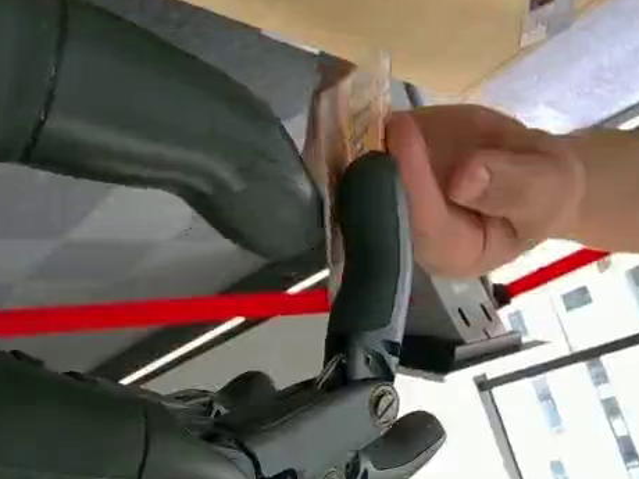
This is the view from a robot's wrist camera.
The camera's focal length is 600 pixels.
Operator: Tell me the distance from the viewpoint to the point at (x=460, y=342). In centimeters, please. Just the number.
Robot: 121.7
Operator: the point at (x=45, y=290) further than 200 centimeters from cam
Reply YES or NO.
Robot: YES
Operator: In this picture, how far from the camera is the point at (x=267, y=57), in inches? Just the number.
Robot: 68.9
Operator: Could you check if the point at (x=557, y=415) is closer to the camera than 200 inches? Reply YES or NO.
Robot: YES
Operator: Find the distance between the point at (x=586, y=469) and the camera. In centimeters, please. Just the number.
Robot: 326.2
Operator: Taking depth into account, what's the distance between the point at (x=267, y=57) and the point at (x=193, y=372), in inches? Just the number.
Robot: 111.5
